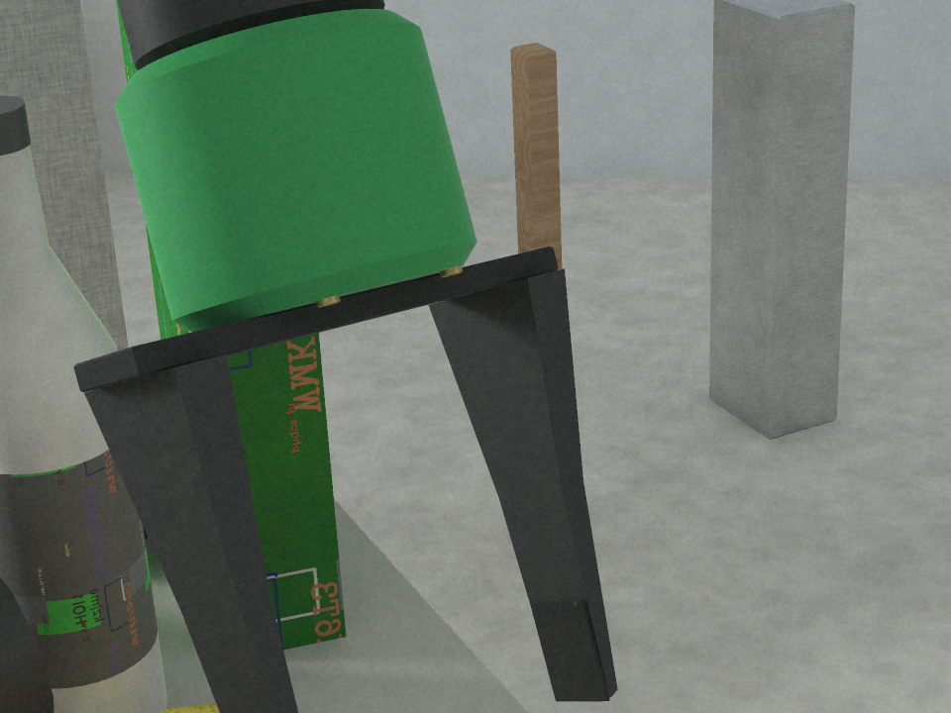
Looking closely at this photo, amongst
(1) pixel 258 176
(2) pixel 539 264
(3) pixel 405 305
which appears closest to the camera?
(1) pixel 258 176

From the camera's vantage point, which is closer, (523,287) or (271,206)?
(271,206)

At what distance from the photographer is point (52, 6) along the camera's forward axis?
4.450ft

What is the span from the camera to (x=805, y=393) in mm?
2653

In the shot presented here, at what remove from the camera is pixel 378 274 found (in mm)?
358

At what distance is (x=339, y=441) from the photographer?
2718mm

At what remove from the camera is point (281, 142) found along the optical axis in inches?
13.88

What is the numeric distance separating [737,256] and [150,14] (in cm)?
229.7

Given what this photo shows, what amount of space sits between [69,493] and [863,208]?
116.02 inches

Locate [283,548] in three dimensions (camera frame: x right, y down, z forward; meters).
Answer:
(-0.094, 0.094, 0.869)

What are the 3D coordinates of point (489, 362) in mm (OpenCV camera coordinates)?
(3, 2, 417)

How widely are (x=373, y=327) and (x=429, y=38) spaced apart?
860 mm

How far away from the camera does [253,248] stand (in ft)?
1.163

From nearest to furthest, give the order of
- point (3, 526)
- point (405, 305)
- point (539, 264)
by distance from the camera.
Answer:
point (405, 305), point (539, 264), point (3, 526)

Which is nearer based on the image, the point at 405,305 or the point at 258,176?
the point at 258,176

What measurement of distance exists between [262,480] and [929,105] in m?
2.981

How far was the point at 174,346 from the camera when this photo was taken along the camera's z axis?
34.6cm

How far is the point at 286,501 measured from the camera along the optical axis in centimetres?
85.9

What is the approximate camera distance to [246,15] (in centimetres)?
35.8

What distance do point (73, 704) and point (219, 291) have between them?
496mm

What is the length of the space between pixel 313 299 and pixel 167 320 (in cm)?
59.3

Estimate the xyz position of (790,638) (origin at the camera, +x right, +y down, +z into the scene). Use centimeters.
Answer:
(38.7, 34.7, 218.3)
